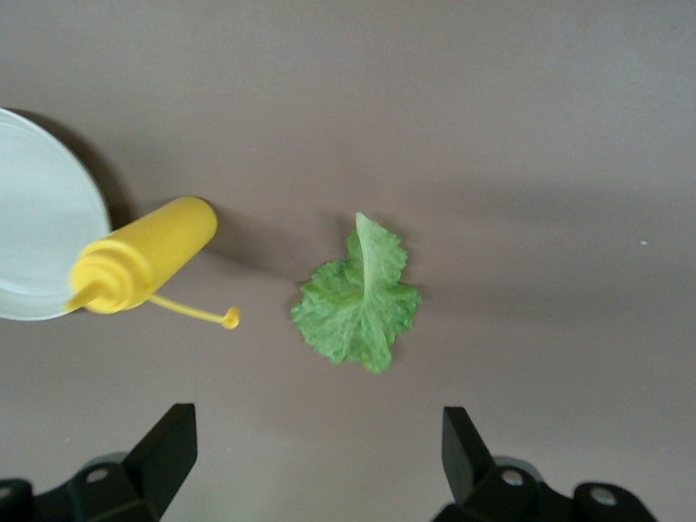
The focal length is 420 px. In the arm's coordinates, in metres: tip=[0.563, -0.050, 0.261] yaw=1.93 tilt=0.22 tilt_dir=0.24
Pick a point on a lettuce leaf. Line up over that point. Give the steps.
Lettuce leaf: pixel (359, 297)
Going straight down, the gripper lands at: (343, 240)
Offset right in the image ≈ 0.015 m
Offset up in the image ≈ -0.051 m
Image right, in the arm's axes = (cos(yaw), sin(yaw)) = (cos(1.93), sin(1.93)) = (-0.352, 0.936)
Image up, in the arm's axes = (-sin(yaw), cos(yaw)) = (-0.936, -0.352)
Move = offset right · image right + offset up · image up = 0.015 · (-0.352, 0.936) + (-0.051) · (-0.936, -0.352) = (0.042, 0.032) m
New position = tip + move = (0.563, -0.050) + (0.042, 0.032) = (0.605, -0.018) m
Distance to move = √(0.042² + 0.032²) = 0.053 m
Lined up before moving (within 0.02 m)? 0.053 ≥ 0.02, so no
